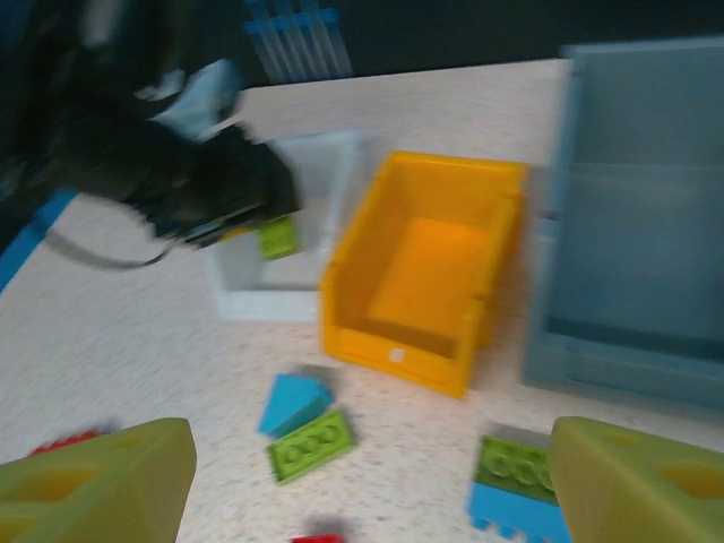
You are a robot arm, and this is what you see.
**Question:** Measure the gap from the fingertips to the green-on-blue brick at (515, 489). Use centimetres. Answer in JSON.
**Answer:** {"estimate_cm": 22.8}

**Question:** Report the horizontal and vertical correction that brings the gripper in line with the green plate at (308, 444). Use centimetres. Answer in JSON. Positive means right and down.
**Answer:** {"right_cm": -4.5, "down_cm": 19.4}

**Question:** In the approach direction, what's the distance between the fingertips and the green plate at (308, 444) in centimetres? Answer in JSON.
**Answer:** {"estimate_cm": 18.0}

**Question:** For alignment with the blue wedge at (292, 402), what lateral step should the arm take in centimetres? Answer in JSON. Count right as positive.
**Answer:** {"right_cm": -5.7}

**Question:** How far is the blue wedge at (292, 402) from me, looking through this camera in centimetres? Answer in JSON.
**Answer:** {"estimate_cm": 33.7}

